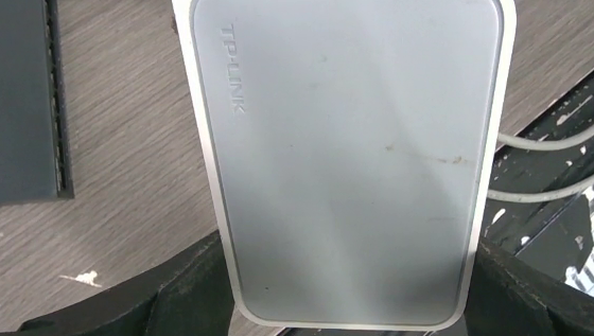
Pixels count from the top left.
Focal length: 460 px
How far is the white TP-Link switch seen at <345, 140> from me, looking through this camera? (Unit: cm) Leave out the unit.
10.5
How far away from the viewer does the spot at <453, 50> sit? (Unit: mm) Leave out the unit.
91
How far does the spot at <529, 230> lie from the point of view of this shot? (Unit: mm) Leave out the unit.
313
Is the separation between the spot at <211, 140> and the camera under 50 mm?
Nope
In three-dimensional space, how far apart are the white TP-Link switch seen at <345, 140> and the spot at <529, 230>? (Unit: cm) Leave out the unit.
26.6
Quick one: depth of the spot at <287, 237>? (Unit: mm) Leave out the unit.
121
